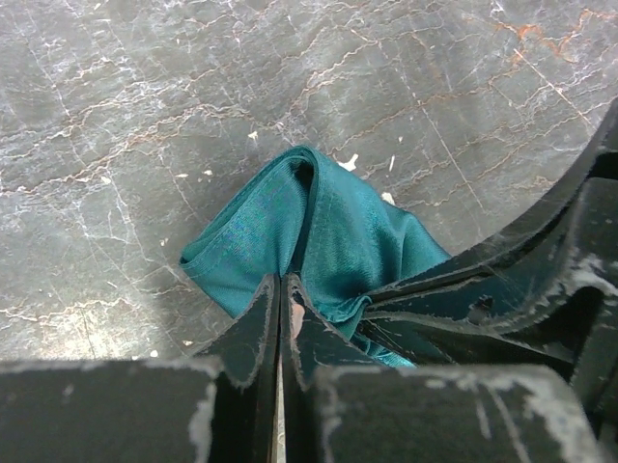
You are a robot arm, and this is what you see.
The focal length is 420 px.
fingers to the fabric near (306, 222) forward along the gripper's axis:
2.8 centimeters
the fabric offset from gripper (L/R):
right: 1.0 centimeters
